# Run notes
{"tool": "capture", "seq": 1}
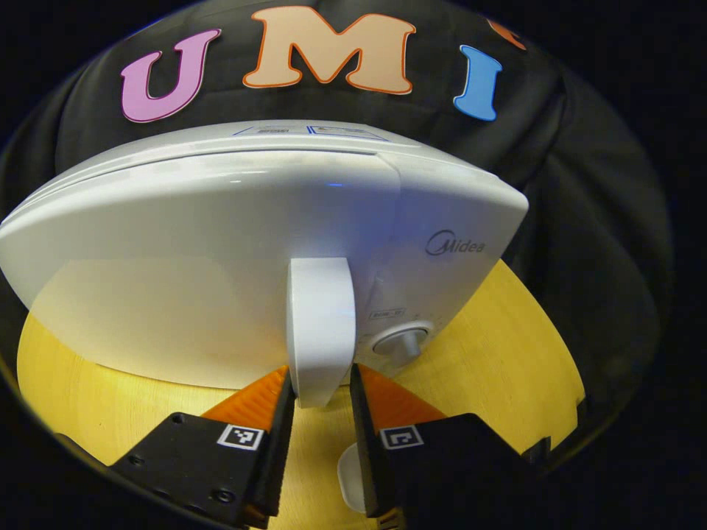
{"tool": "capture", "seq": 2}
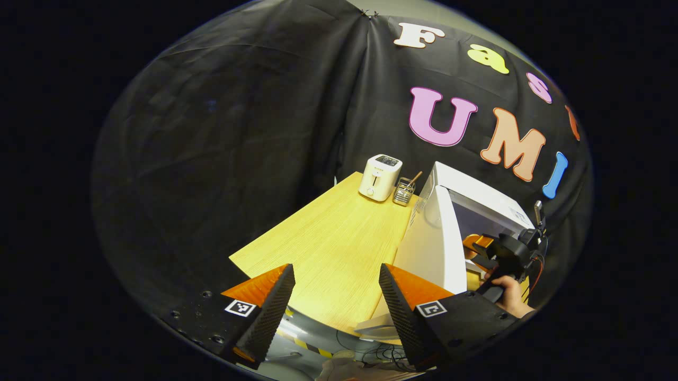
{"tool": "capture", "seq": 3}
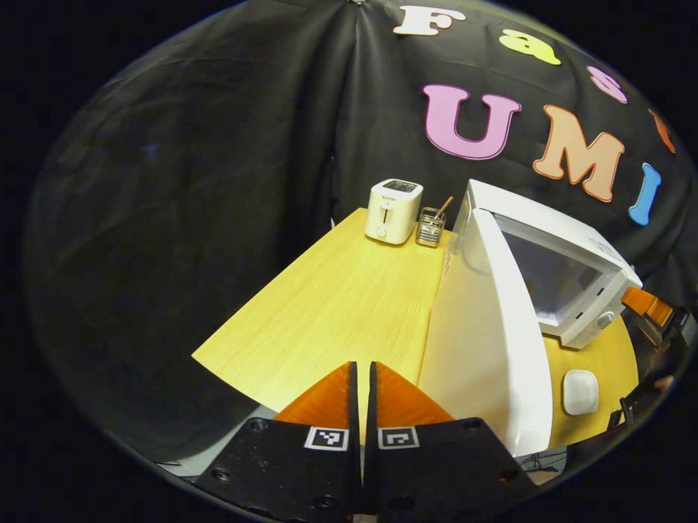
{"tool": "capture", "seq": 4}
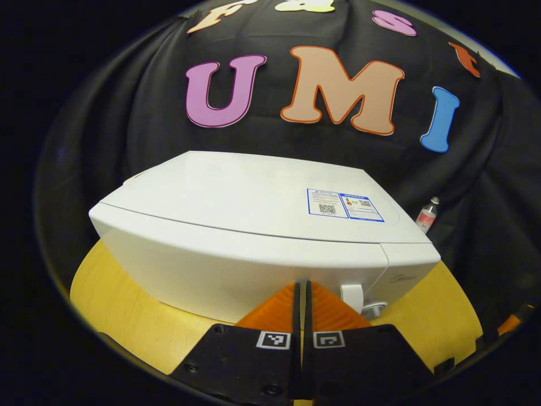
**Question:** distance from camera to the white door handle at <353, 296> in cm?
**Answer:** About 12.2 cm

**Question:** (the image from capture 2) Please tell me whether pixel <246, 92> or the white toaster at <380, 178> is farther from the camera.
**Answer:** The white toaster at <380, 178>

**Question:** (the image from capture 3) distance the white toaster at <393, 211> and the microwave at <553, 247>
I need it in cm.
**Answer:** About 42.0 cm

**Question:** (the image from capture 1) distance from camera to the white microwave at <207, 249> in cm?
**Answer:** About 7.1 cm

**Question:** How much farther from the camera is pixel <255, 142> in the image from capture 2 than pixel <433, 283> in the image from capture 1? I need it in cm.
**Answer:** 35.2 cm

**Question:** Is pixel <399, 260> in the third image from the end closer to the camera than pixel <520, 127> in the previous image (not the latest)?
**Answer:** Yes

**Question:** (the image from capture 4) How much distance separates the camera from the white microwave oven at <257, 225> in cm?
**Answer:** About 15.1 cm

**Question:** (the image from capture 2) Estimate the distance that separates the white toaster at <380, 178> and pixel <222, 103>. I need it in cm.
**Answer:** About 62.1 cm

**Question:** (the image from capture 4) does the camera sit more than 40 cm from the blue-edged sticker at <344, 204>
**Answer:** No

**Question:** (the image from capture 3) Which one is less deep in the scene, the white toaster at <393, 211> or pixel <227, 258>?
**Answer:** Pixel <227, 258>

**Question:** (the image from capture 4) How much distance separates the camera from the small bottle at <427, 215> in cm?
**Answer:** About 38.7 cm

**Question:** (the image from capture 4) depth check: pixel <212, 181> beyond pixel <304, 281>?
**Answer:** Yes

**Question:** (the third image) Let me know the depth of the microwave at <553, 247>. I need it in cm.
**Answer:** About 27.2 cm

